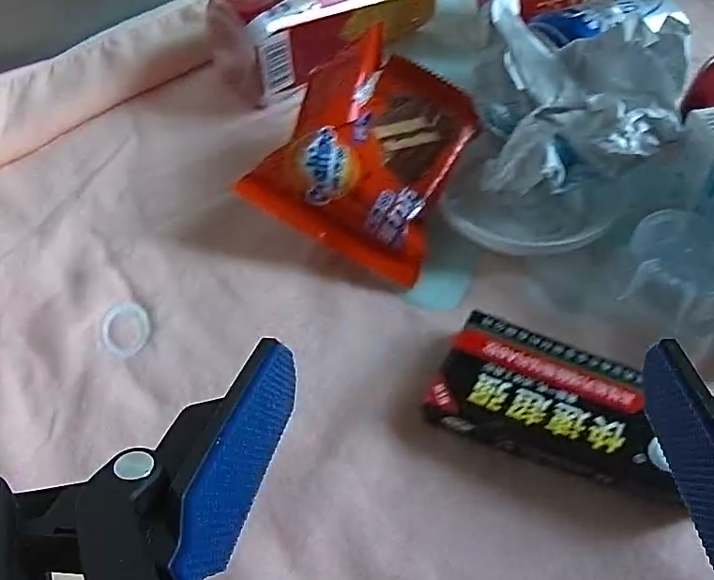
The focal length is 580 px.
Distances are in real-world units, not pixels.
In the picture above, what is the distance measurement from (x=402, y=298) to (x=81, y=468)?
0.491ft

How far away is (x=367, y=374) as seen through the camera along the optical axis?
0.22 m

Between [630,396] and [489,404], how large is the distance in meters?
0.05

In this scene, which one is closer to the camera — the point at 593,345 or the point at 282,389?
the point at 282,389

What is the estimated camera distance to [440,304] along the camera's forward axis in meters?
0.24

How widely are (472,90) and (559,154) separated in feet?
0.18

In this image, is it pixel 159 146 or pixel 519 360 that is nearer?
pixel 519 360

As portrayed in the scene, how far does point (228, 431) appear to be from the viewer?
94mm

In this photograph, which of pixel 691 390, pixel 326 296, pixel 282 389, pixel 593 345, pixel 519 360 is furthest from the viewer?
pixel 326 296

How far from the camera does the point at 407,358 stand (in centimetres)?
22.3

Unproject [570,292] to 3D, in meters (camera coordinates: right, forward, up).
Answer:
(0.091, 0.238, -0.002)

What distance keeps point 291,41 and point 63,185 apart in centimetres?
15.1

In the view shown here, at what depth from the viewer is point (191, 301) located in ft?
0.80

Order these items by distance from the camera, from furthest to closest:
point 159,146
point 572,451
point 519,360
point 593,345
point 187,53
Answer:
point 187,53 > point 159,146 > point 593,345 > point 519,360 > point 572,451

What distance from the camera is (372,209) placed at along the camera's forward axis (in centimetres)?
23.5

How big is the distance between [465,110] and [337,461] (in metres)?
0.16

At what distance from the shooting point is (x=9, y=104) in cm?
31.2

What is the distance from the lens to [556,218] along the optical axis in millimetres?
240

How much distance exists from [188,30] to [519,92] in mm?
241

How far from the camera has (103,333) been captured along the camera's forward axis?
0.777 feet

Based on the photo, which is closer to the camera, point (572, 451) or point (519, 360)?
point (572, 451)

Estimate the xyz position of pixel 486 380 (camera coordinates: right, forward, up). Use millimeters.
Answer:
(43, 194, -32)

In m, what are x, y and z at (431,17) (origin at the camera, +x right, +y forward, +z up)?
(0.046, 0.354, 0.181)
